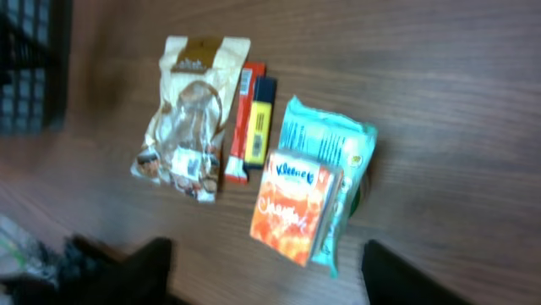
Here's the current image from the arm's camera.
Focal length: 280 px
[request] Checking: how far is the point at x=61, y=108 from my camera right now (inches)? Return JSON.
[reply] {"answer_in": 22.5}
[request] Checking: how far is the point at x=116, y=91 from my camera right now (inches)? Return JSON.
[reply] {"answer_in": 19.7}
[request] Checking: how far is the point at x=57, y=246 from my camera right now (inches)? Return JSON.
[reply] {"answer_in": 23.6}
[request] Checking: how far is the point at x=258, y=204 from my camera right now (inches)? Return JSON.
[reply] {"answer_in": 8.4}
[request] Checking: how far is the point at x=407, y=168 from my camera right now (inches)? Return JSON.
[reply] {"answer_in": 10.9}
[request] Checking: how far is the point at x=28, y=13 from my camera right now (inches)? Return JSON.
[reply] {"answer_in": 19.8}
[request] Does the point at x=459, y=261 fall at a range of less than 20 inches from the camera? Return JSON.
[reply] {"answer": true}
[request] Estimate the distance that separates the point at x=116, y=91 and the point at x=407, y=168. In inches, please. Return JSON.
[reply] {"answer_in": 19.4}
